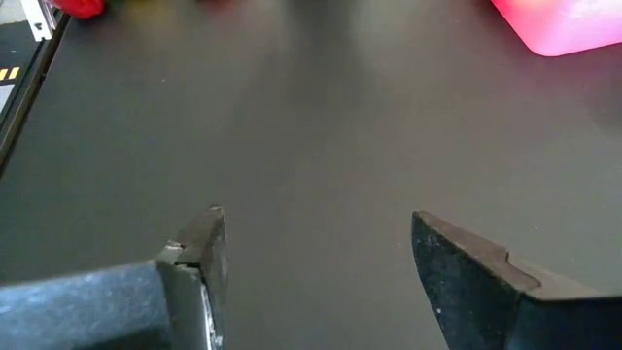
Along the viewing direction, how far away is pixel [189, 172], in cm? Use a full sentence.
Looking through the camera, pixel [189, 172] is about 26.8 centimeters away.

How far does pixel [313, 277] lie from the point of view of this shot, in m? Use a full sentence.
Measured from the camera, pixel [313, 277] is 0.216 meters away.

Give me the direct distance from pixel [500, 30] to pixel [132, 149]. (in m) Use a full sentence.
The Euclidean distance from pixel [500, 30] to pixel [132, 149] measures 0.375 meters.

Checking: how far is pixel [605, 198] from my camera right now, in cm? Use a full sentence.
Looking through the camera, pixel [605, 198] is about 22.4 centimeters away.

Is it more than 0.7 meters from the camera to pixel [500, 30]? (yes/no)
No.

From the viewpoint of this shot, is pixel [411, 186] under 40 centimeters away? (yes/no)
Yes.

